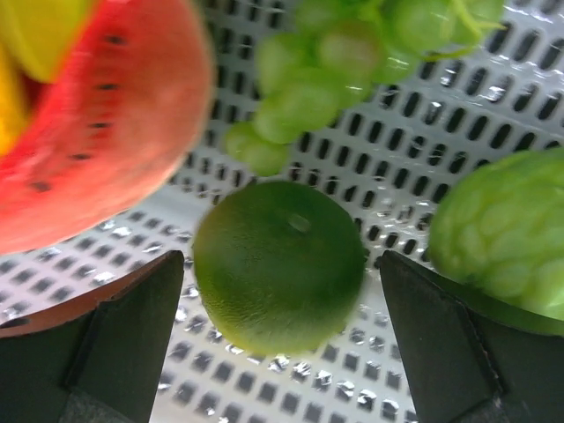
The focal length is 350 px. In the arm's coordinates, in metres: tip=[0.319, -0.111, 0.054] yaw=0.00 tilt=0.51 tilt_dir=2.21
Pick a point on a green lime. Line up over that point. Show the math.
Green lime: pixel (282, 273)
Where the gripper would land: (281, 260)
Error right in the image ≈ 0.009 m
Error up in the image ≈ 0.011 m, after correcting for the viewing angle (in raw pixels, the point is below the landing spot)
Image right, in the arm's axes = (cos(yaw), sin(yaw)) = (cos(0.00), sin(0.00)) = (1.000, 0.000)
Image up, in the arm's axes = (-sin(yaw), cos(yaw)) = (0.000, 1.000)
Move = error right × image right + error up × image up = 0.009 × (1.000, 0.000) + 0.011 × (0.000, 1.000) = (0.009, 0.011) m
Target = tip + move = (0.319, -0.111) + (0.009, 0.011) = (0.328, -0.100) m
Length of the move = √(0.009² + 0.011²) = 0.014 m
Lined up before moving (within 0.02 m)? 0.014 < 0.02, so yes
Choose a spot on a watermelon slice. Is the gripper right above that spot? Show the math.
Watermelon slice: pixel (96, 115)
Where the gripper would land: (281, 260)
Error right in the image ≈ -0.064 m
Error up in the image ≈ 0.062 m
Image right, in the arm's axes = (cos(yaw), sin(yaw)) = (cos(0.00), sin(0.00)) = (1.000, 0.000)
Image up, in the arm's axes = (-sin(yaw), cos(yaw)) = (0.000, 1.000)
Move = error right × image right + error up × image up = -0.064 × (1.000, 0.000) + 0.062 × (0.000, 1.000) = (-0.064, 0.062) m
Target = tip + move = (0.319, -0.111) + (-0.064, 0.062) = (0.255, -0.049) m
Length of the move = √((-0.064)² + 0.062²) = 0.089 m
Lined up (within 0.02 m)? 0.089 ≥ 0.02, so no
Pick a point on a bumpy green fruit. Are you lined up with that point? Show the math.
Bumpy green fruit: pixel (498, 229)
Where the gripper would land: (281, 260)
Error right in the image ≈ 0.070 m
Error up in the image ≈ 0.039 m
Image right, in the arm's axes = (cos(yaw), sin(yaw)) = (cos(0.00), sin(0.00)) = (1.000, 0.000)
Image up, in the arm's axes = (-sin(yaw), cos(yaw)) = (0.000, 1.000)
Move = error right × image right + error up × image up = 0.070 × (1.000, 0.000) + 0.039 × (0.000, 1.000) = (0.070, 0.039) m
Target = tip + move = (0.319, -0.111) + (0.070, 0.039) = (0.389, -0.072) m
Length of the move = √(0.070² + 0.039²) = 0.080 m
Lined up (within 0.02 m)? 0.080 ≥ 0.02, so no
